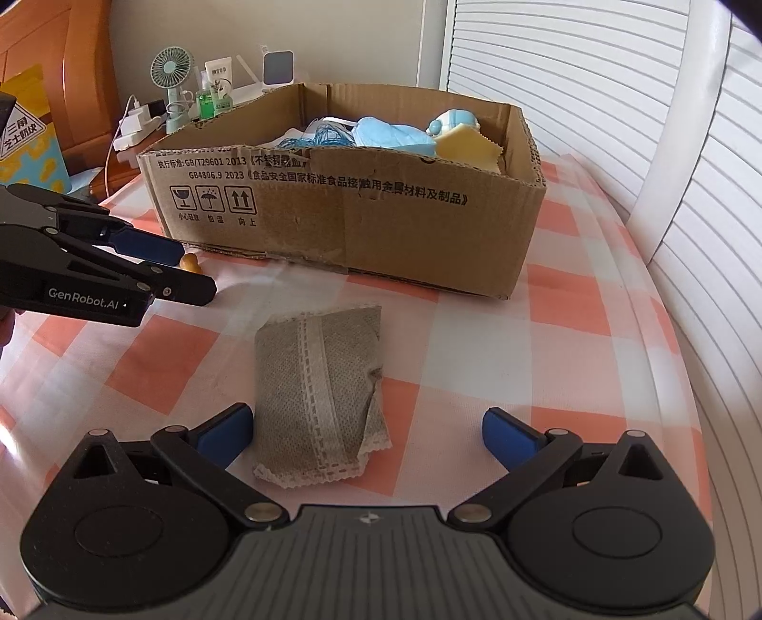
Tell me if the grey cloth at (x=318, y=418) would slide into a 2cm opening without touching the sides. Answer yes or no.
No.
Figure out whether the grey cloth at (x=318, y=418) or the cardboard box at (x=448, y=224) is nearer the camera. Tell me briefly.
Pretty sure it's the grey cloth.
